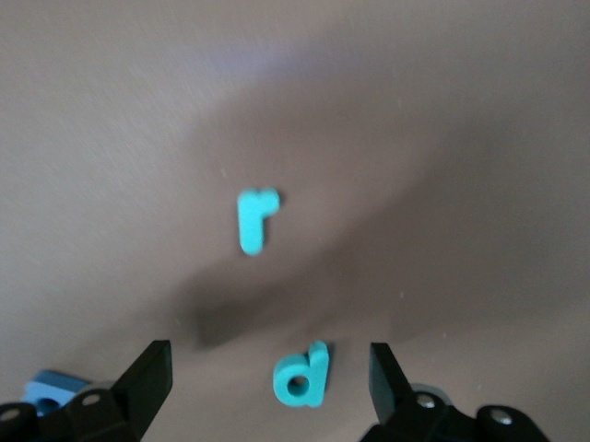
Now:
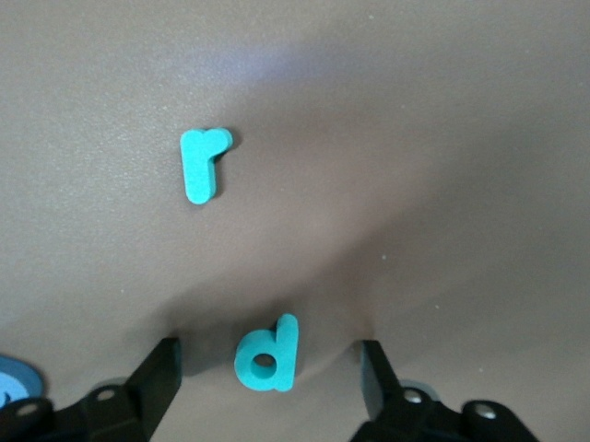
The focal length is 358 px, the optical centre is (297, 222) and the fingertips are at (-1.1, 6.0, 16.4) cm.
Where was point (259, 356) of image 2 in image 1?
[294, 377]
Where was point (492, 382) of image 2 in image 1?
[501, 389]
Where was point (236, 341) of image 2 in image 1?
[274, 364]
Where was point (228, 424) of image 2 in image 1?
[264, 435]
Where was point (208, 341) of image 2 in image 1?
[250, 365]
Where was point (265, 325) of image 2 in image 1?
[299, 351]
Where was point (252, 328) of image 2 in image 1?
[287, 353]
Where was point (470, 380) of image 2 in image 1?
[481, 387]
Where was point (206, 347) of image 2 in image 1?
[248, 370]
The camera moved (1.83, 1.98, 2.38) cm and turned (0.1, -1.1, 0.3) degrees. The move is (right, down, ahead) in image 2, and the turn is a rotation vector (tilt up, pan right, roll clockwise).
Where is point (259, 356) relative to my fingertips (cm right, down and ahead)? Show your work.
Same point in image 1: (294, 377)
Lens distortion: small
Without the rotation = (294, 377) rotated by (-0.1, 1.1, -0.3) degrees = (302, 378)
Disparity in x = 302 - 259 = 43 px
Pixels from centre = 302 - 297 = 5 px
Depth = (focal length * move right - pixels from centre * move ahead) / disparity = (358 * 1.83 - 5 * 2.38) / 43 = (655.14 - 11.9) / 43 = 643.24 / 43 = 15.0 cm
Right of the camera = (x - centre x) * depth / focal length = (259 - 297) * 15.0 / 358 = -1.6 cm
Down from the camera = (y - centre y) * depth / focal length = (356 - 222) * 15.0 / 358 = 5.6 cm
From the fingertips = (right, down, depth) - fingertips = (-1.6, 5.6, 15.0) - (-1.1, 6.0, 16.4) = (-0.5, -0.4, -1.4) cm
Would the fingertips close on that exact spot? yes
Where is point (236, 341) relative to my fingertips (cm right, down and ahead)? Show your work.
Same point in image 1: (274, 364)
Lens distortion: small
Without the rotation = (274, 364) rotated by (-0.1, 1.1, -0.3) degrees = (282, 365)
Disparity in x = 282 - 236 = 46 px
Pixels from centre = 282 - 297 = -15 px
Depth = (focal length * move right - pixels from centre * move ahead) / disparity = (358 * 1.83 - (-15) * 2.38) / 46 = (655.14 - (-35.7)) / 46 = 690.84 / 46 = 15.0 cm
Right of the camera = (x - centre x) * depth / focal length = (236 - 297) * 15.0 / 358 = -2.6 cm
Down from the camera = (y - centre y) * depth / focal length = (341 - 222) * 15.0 / 358 = 5.0 cm
From the fingertips = (right, down, depth) - fingertips = (-2.6, 5.0, 15.0) - (-1.1, 6.0, 16.4) = (-1.5, -1.0, -1.4) cm
Would the fingertips close on that exact spot? maybe
